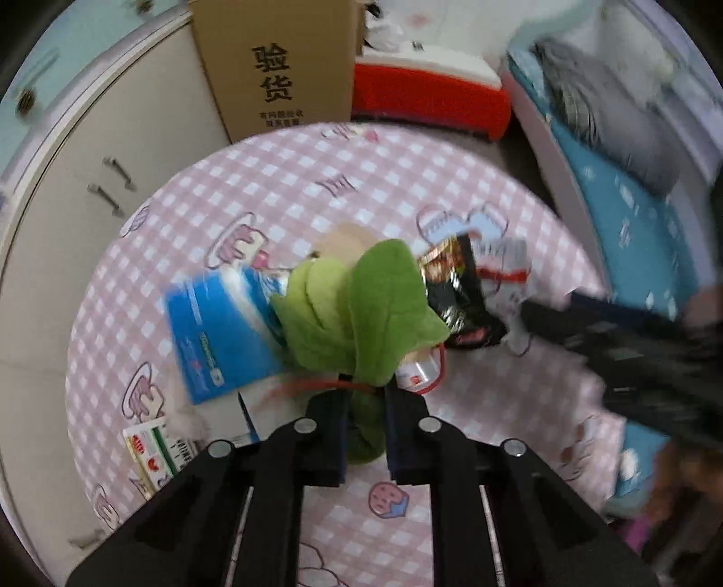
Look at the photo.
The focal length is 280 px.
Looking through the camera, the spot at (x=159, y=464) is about 4.5 in away.
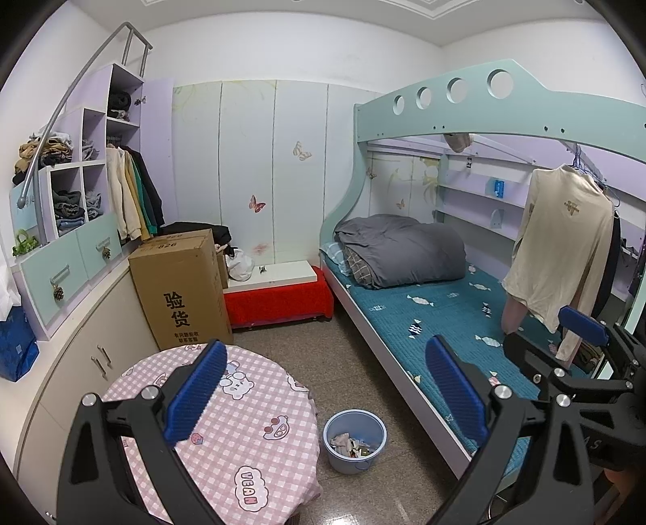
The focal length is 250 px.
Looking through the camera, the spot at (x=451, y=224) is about 83.7 in away.
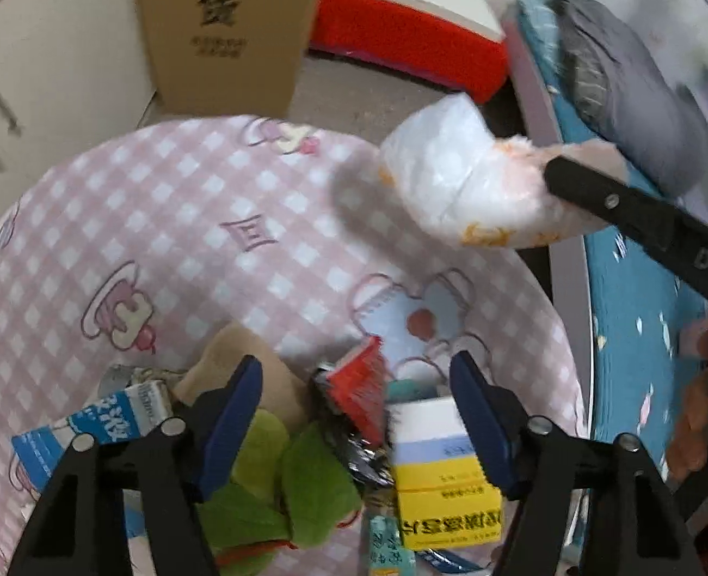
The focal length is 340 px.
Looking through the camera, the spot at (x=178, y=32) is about 22.8 in away.
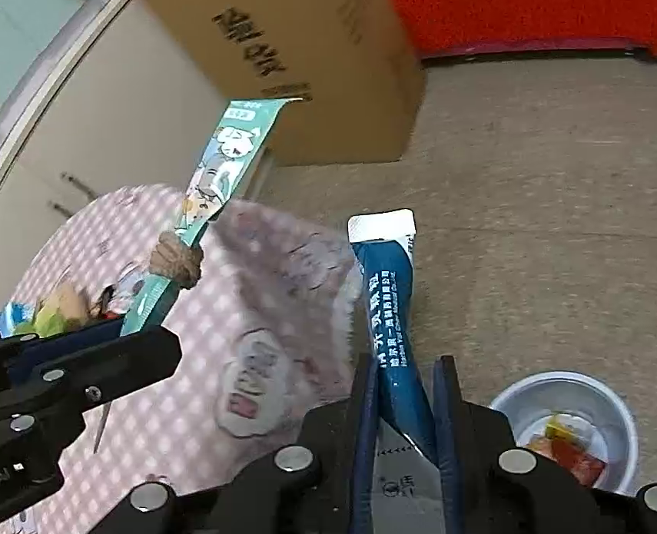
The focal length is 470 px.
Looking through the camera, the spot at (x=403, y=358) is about 4.8 in away.
